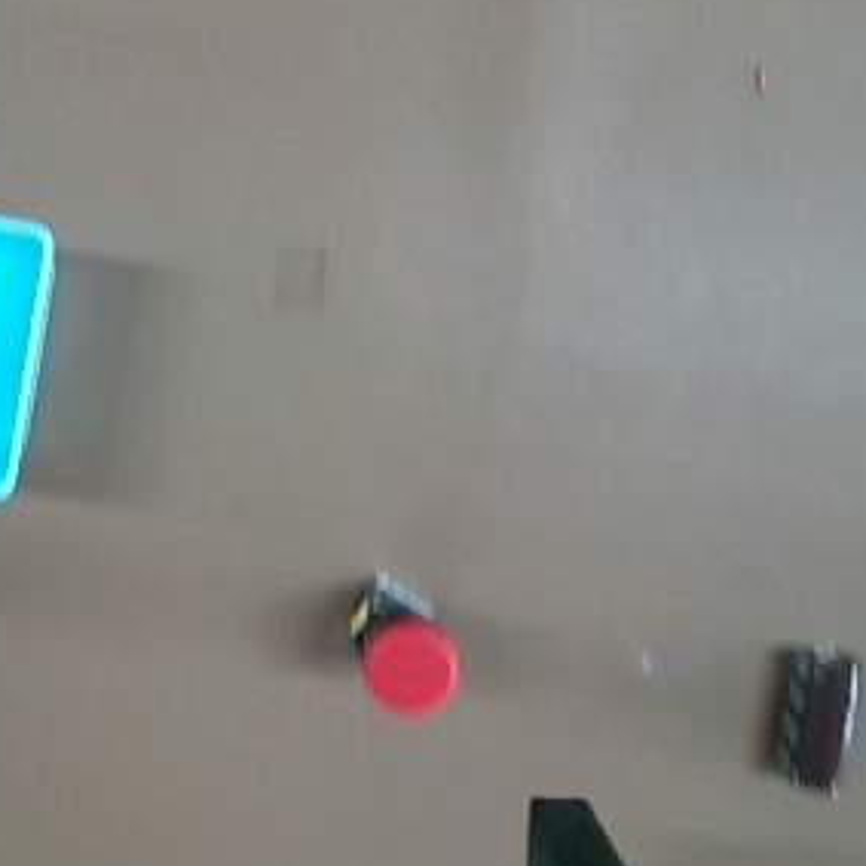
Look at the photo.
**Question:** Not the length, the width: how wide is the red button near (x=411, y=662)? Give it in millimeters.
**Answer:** 38

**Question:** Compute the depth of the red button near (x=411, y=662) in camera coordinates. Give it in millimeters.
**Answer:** 480

